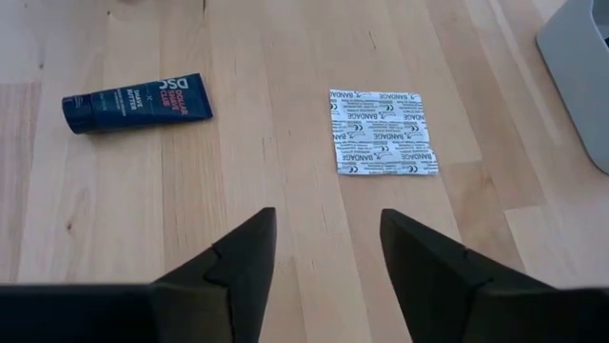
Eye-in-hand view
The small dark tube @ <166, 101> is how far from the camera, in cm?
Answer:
around 25.0cm
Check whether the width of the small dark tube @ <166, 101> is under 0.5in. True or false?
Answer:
false
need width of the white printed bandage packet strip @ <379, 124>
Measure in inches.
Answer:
around 3.5in
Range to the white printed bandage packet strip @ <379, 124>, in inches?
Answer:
around 11.1in
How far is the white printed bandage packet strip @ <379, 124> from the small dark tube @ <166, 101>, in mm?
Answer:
around 184mm
